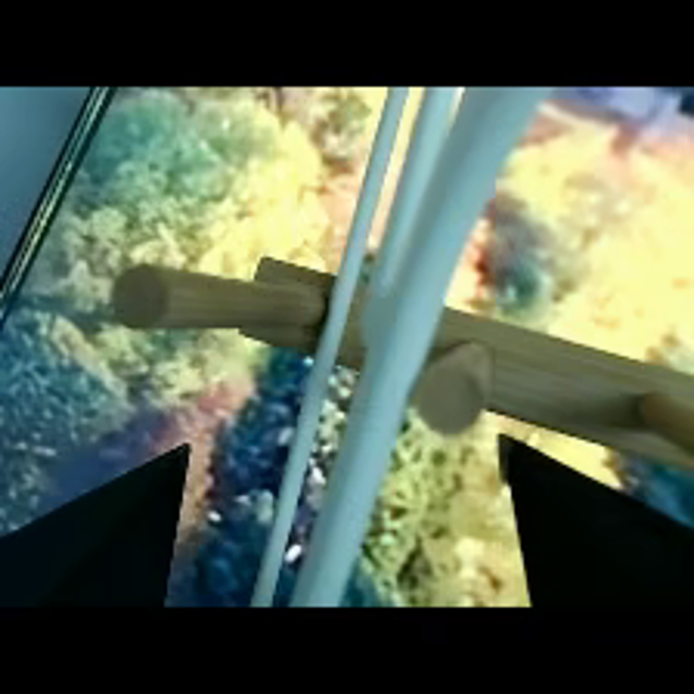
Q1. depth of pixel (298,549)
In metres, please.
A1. 0.198

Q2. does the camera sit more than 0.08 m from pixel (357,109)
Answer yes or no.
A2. yes

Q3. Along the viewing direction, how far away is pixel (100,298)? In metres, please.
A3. 0.214

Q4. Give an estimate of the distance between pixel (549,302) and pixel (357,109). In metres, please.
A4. 0.071

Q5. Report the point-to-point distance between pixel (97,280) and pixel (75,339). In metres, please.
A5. 0.018

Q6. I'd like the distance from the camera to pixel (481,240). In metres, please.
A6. 0.188

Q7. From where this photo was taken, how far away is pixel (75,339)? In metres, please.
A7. 0.216

